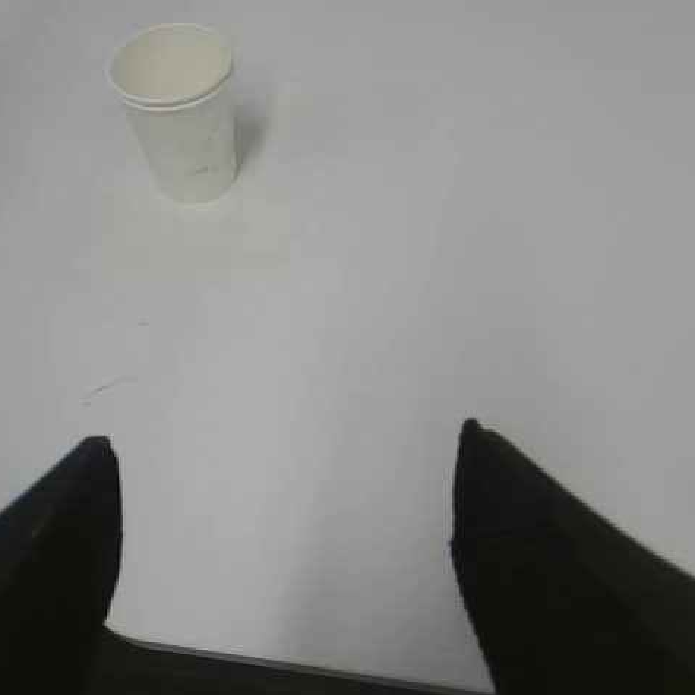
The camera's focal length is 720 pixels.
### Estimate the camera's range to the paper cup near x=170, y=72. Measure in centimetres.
43.9 centimetres

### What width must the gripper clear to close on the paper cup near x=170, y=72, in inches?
2.3 inches

